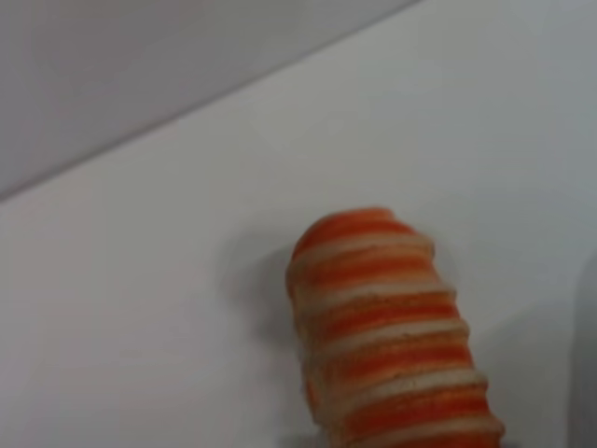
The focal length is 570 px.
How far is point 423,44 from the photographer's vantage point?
0.956 ft

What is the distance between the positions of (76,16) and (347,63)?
13.2 centimetres

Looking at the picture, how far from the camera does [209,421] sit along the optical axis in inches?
9.03

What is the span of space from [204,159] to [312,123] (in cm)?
5.5

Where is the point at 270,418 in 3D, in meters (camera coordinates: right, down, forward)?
(-0.009, 0.076, 0.227)

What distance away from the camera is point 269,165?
0.273 m

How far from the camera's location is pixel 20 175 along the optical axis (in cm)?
28.2

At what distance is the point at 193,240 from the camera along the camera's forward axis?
26.2 centimetres

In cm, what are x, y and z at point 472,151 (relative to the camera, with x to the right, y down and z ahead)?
(8.3, -3.5, 26.4)

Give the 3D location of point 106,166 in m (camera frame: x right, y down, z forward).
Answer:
(-0.092, -0.030, 0.282)

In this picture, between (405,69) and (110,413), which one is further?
(405,69)

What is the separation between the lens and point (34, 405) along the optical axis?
0.240m

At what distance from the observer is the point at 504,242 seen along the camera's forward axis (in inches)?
9.65

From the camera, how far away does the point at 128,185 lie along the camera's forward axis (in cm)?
27.7

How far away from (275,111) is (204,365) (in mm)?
128

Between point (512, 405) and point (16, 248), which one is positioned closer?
point (512, 405)

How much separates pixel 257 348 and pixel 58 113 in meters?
0.139

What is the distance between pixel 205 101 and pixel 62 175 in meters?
0.080

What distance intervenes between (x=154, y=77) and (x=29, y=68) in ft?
0.180

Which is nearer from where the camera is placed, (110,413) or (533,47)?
(110,413)

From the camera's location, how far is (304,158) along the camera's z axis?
0.273 meters
